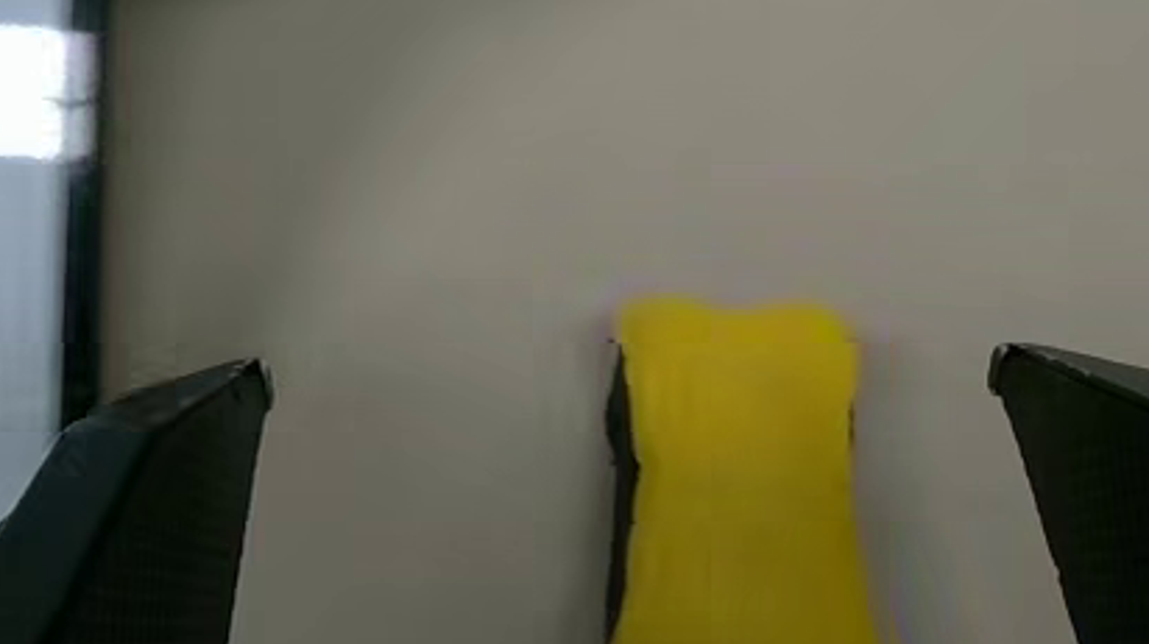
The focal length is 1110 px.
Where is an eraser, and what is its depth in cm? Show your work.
Location: (734, 553)
Endpoints: (613, 554), (866, 565)
Span in pixels = sqrt((866 - 613)**2 + (565 - 554)**2) = 253 px
Actual span ~ 3.4 cm
Distance = focal length * actual span / span in pixels = 1110 * 3.4 / 253 = 14.9 cm
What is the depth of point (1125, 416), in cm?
8.1
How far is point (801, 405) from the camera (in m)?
0.158
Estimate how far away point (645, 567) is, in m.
0.147
